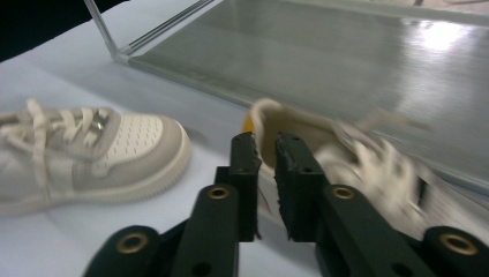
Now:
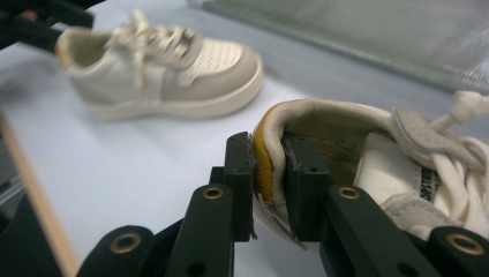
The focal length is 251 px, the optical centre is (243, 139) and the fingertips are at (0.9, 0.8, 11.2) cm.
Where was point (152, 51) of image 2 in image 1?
[57, 143]
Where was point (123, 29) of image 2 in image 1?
[14, 127]
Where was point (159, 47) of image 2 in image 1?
[65, 138]
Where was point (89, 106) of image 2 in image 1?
out of view
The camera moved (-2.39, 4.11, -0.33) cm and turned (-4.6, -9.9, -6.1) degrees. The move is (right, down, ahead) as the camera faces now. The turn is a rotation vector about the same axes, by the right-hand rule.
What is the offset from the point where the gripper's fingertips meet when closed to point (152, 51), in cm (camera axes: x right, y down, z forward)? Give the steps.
In image 1: (57, 143)
Lens distortion: small
Without the rotation = (57, 143) rotated by (4.6, 9.9, 6.1) degrees = (118, 108)
Parallax in y = 108 − 51 = 57 px
Pixels from centre = 108 − 139 = -31 px
Depth = (focal length × move down − pixels from centre × move ahead) / parallax = (251 × 4.11 − (-31) × (-0.33)) / 57 = (1031.61 − 10.23) / 57 = 1021.38 / 57 = 17.9 cm
Right of the camera = (x − centre x) × depth / focal length = (152 − 243) × 17.9 / 251 = -6.5 cm
Down from the camera = (y − centre y) × depth / focal length = (51 − 139) × 17.9 / 251 = -6.3 cm
Offset = (right, down, depth) − fingertips = (-6.5, -6.3, 17.9) − (0.9, 0.8, 11.2) = (-7.4, -7.1, 6.7) cm
Between the fingers? no
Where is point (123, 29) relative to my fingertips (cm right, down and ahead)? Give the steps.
In image 1: (14, 127)
Lens distortion: small
Without the rotation = (14, 127) rotated by (4.6, 9.9, 6.1) degrees = (85, 90)
Parallax in y = 90 − 29 = 61 px
Pixels from centre = 90 − 139 = -49 px
Depth = (focal length × move down − pixels from centre × move ahead) / parallax = (251 × 4.11 − (-49) × (-0.33)) / 61 = (1031.61 − 16.17) / 61 = 1015.44 / 61 = 16.6 cm
Right of the camera = (x − centre x) × depth / focal length = (123 − 243) × 16.6 / 251 = -7.9 cm
Down from the camera = (y − centre y) × depth / focal length = (29 − 139) × 16.6 / 251 = -7.3 cm
Offset = (right, down, depth) − fingertips = (-7.9, -7.3, 16.6) − (0.9, 0.8, 11.2) = (-8.8, -8.1, 5.4) cm
Between the fingers? no
